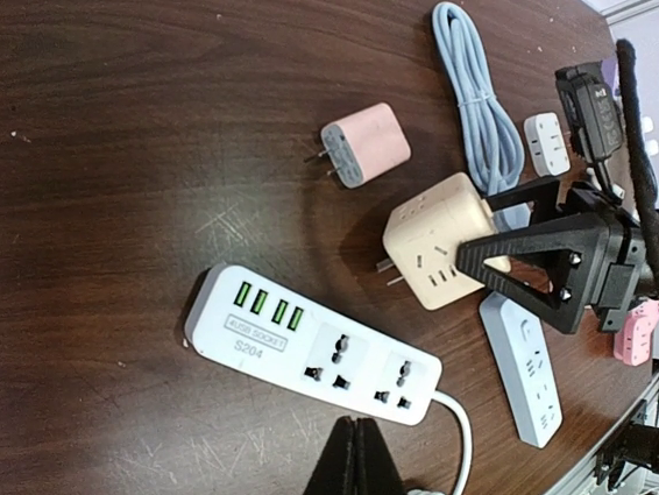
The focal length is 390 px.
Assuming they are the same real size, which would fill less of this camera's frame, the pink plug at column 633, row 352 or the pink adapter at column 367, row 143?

the pink plug

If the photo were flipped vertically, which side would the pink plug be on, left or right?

right

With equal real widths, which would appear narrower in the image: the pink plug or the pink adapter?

the pink plug

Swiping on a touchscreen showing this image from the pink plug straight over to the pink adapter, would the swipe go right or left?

left

